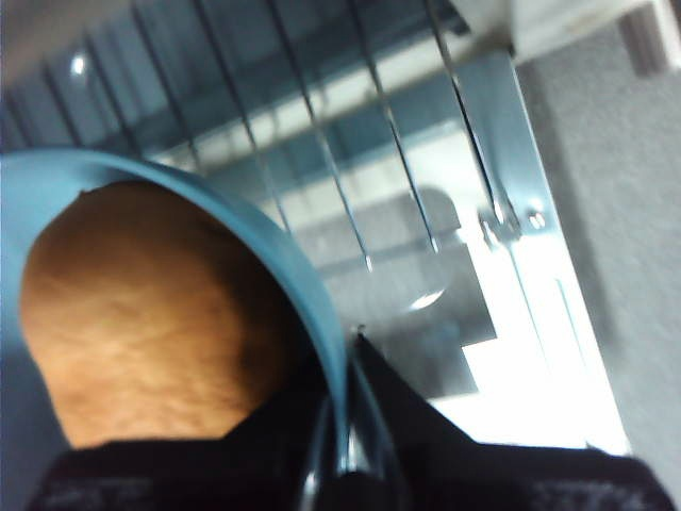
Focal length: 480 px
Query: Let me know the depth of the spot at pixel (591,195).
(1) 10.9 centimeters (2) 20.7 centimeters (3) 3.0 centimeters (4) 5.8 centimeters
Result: 2
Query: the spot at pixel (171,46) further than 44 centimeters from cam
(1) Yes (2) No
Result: 2
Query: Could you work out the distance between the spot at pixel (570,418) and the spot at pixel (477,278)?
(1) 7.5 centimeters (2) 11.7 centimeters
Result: 1
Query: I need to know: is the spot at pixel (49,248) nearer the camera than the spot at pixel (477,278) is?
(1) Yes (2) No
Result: 1
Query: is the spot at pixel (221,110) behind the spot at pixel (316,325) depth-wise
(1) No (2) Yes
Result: 2
